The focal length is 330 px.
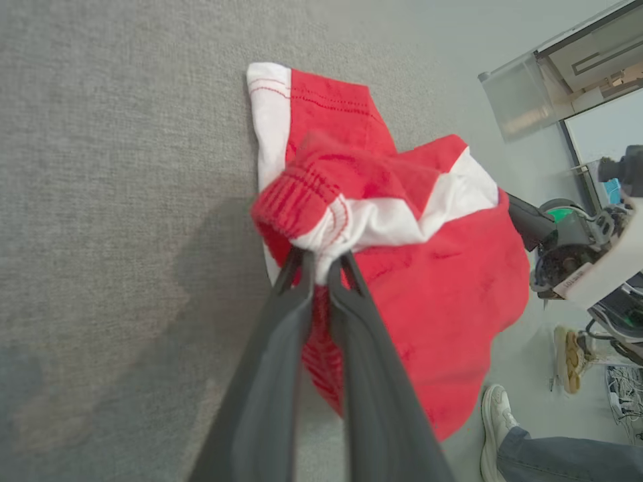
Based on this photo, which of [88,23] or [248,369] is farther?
[88,23]

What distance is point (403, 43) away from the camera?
359mm

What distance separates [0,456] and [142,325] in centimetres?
5.4

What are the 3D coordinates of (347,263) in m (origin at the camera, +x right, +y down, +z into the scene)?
(0.007, 0.006, 0.091)

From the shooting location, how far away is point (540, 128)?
2828 mm

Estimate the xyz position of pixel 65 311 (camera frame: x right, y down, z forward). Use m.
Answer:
(-0.086, 0.024, 0.104)

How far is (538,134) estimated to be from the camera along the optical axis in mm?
2704

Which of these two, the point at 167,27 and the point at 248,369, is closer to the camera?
the point at 248,369

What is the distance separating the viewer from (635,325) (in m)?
0.231

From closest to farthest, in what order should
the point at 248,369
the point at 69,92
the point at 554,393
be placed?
the point at 248,369 < the point at 69,92 < the point at 554,393

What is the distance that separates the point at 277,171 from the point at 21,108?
0.333 ft

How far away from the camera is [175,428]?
0.411 feet

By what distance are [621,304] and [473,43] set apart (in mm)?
984

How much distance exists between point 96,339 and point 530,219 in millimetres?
282

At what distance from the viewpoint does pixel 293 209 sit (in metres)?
0.088

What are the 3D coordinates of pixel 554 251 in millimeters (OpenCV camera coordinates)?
(168, 8, 240)

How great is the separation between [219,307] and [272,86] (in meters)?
0.114

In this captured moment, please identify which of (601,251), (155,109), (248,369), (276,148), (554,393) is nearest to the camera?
(248,369)

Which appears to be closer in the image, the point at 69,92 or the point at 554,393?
the point at 69,92

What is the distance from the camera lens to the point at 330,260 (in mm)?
88

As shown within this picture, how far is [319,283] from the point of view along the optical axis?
0.087m

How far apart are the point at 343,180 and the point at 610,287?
215mm

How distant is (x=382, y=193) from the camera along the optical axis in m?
0.100
